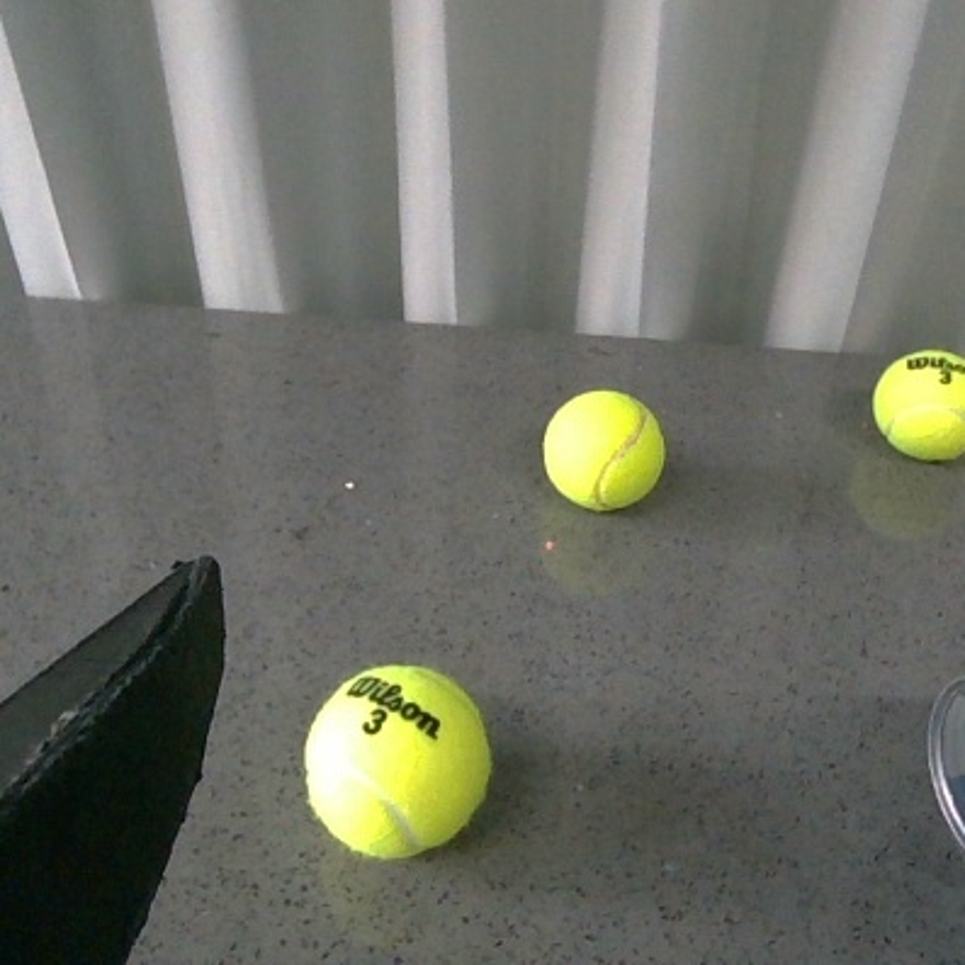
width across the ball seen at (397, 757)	6.7 cm
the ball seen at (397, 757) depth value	33.6 cm
